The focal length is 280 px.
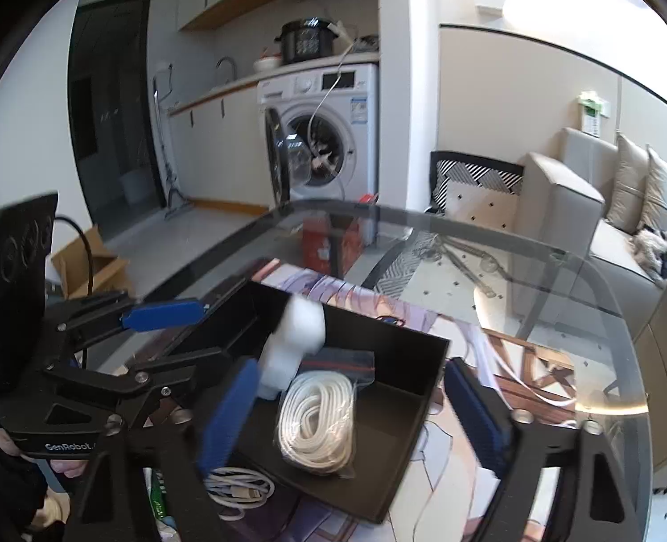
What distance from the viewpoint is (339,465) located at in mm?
143

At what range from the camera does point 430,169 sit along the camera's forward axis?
4.419 ft

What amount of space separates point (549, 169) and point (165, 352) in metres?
1.118

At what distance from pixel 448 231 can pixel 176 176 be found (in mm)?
2254

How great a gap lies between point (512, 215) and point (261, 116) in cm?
143.7

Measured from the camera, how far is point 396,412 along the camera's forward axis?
0.619ft

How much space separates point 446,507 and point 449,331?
0.568 ft

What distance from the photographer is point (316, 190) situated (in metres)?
1.249

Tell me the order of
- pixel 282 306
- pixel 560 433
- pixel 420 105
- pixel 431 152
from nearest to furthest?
pixel 560 433 < pixel 282 306 < pixel 420 105 < pixel 431 152

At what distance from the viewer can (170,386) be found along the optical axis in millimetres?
101

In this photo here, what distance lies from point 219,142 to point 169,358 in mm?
1828

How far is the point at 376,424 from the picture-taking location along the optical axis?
0.182 m

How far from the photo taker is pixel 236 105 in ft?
4.341

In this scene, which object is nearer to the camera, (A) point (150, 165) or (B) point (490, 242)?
(B) point (490, 242)

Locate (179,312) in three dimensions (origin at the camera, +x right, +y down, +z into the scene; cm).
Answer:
(-10.7, 2.6, 16.6)

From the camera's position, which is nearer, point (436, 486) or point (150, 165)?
point (436, 486)

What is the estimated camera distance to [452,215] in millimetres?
1509

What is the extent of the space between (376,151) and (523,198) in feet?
2.395

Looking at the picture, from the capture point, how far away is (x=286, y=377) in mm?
182

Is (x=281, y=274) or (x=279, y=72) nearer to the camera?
(x=281, y=274)

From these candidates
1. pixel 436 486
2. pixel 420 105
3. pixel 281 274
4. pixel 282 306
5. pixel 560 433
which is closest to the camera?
pixel 560 433

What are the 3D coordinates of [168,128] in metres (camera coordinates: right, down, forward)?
(-1.359, -1.180, 1.716)

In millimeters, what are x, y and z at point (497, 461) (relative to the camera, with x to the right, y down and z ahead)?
(48, 56, 55)
